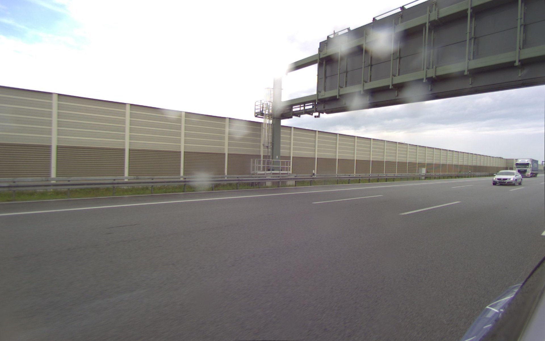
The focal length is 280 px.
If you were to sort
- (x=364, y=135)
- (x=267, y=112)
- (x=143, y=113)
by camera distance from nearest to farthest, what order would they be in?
(x=143, y=113), (x=267, y=112), (x=364, y=135)

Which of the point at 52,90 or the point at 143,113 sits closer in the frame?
the point at 52,90

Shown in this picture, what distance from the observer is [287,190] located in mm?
17949

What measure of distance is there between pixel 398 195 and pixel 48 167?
2027cm

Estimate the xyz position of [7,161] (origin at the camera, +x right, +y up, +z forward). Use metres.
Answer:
(-14.46, 0.28, 15.58)

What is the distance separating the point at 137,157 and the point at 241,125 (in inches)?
371

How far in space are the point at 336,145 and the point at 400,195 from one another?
19983 millimetres

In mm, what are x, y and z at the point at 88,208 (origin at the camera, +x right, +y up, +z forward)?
(-6224, -1370, 9752)

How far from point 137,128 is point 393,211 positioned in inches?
693

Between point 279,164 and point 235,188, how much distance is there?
7318 millimetres

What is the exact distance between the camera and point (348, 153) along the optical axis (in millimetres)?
36550

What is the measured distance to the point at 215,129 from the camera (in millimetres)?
23976

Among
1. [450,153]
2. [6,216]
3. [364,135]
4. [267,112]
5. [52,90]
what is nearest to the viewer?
[6,216]

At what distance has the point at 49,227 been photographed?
6746 mm

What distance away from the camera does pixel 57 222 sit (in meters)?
7.35

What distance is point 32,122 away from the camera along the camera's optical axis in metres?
16.4

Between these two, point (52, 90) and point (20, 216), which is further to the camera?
point (52, 90)

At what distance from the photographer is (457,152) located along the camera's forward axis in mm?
64077

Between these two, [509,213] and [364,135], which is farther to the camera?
[364,135]

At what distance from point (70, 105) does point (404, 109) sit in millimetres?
22977

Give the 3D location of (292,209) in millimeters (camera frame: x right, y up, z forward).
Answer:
(830, -1427, 9965)

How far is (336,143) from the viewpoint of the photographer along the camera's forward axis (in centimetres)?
3483

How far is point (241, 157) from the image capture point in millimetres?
25595
